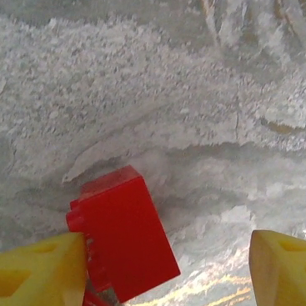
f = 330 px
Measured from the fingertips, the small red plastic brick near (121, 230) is 0.014 m away.
